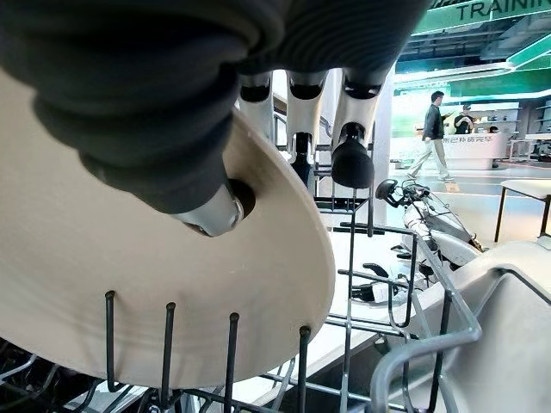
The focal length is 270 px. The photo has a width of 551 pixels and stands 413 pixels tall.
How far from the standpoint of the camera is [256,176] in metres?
0.105

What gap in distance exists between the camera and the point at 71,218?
15.1cm

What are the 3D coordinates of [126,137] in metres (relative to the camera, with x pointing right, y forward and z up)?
(-0.025, 0.051, 0.015)

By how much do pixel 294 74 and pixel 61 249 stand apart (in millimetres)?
160

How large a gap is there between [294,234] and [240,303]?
0.224 ft

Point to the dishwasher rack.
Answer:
(413, 345)

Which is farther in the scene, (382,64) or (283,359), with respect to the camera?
(283,359)

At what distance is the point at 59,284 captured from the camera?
17.1cm

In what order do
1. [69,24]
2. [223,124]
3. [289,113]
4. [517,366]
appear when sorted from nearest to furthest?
[69,24] → [223,124] → [289,113] → [517,366]

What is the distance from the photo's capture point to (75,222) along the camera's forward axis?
0.500 ft

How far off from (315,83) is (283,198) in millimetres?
53

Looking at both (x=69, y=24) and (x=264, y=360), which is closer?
(x=69, y=24)

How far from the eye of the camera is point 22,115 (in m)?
0.121

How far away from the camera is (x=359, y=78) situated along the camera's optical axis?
95mm

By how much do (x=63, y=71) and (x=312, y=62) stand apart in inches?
2.35

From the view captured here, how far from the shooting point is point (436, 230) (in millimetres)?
1058

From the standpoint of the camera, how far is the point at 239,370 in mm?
175

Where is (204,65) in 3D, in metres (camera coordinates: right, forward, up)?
(-0.010, 0.048, 0.027)
